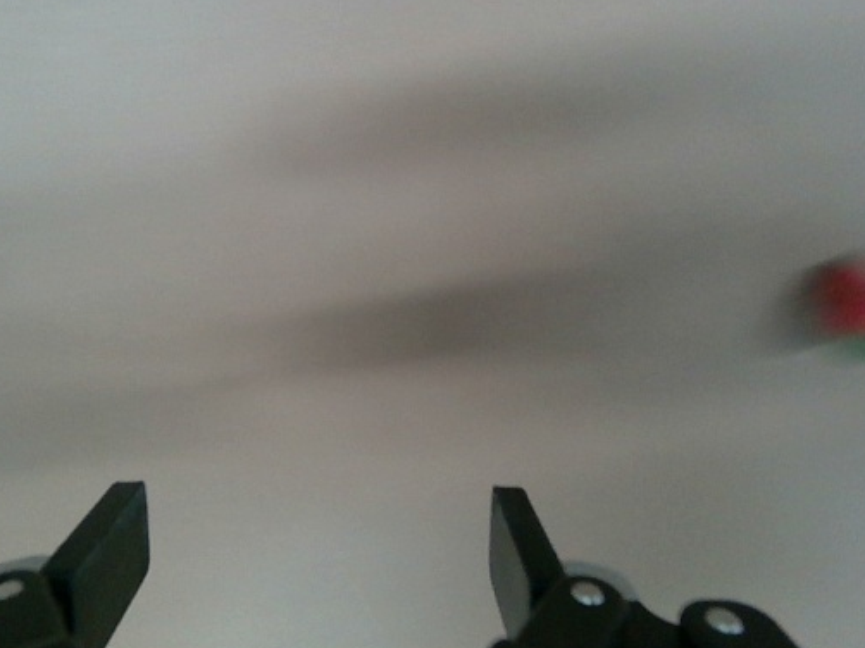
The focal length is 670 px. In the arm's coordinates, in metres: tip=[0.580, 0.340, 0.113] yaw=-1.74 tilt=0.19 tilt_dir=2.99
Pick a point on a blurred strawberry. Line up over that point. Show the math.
Blurred strawberry: at (853, 307)
Spot straight below the gripper: (337, 326)
Gap right in the image ≈ 0.199 m
Gap up in the image ≈ 0.012 m
Image right, in the arm's axes = (cos(yaw), sin(yaw)) = (cos(-1.74), sin(-1.74)) = (-0.168, -0.986)
Image up, in the arm's axes = (-sin(yaw), cos(yaw)) = (0.986, -0.168)
Move = gap right × image right + gap up × image up = 0.199 × (-0.168, -0.986) + 0.012 × (0.986, -0.168) = (-0.022, -0.198) m
New position = tip + move = (0.580, 0.340) + (-0.022, -0.198) = (0.558, 0.142) m
Distance to move = √((-0.022)² + (-0.198)²) = 0.199 m
Lined up before the move (within 0.02 m)? 0.199 ≥ 0.02, so no
